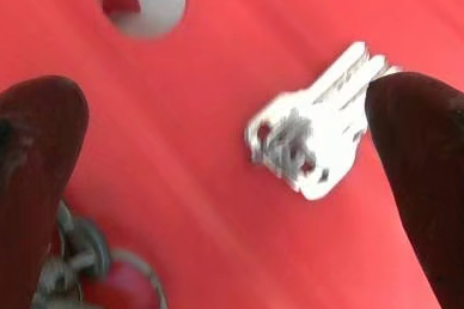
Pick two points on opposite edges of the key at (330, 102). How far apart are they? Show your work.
Actual span ~ 4.7 cm
Opposite edges: (278, 175), (368, 50)
Span in pixels = sqrt((368 - 278)**2 + (175 - 50)**2) = 154 px
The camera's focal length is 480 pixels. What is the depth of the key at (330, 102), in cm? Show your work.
Depth = focal length * actual span / span in pixels = 480 * 4.7 / 154 = 14.6 cm
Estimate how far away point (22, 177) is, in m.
0.067
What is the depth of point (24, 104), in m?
0.077
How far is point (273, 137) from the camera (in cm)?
14.1
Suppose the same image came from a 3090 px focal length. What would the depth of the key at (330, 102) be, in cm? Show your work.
Depth = focal length * actual span / span in pixels = 3090 * 4.7 / 154 = 94.3 cm
